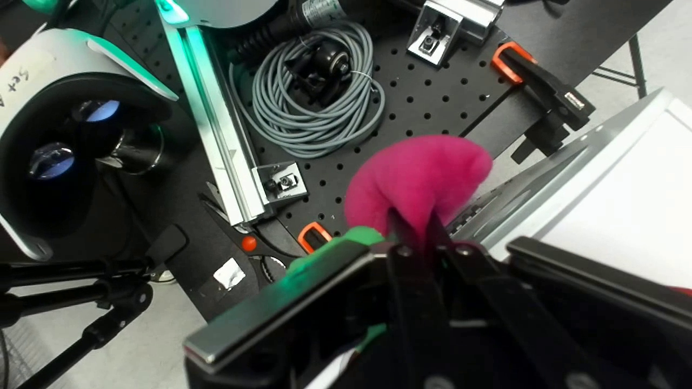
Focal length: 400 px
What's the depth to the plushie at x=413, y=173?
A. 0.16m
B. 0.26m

A

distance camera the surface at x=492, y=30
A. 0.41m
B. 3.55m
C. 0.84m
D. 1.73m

A

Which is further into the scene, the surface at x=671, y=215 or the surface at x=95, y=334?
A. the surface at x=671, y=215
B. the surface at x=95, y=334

B

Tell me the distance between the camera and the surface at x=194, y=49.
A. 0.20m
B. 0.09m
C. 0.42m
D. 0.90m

C

